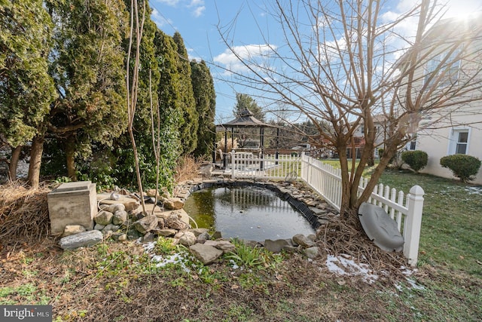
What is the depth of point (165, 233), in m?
2.933
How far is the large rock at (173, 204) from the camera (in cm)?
406.2
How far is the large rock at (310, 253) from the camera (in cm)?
264.8
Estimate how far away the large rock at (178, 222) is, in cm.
317.2
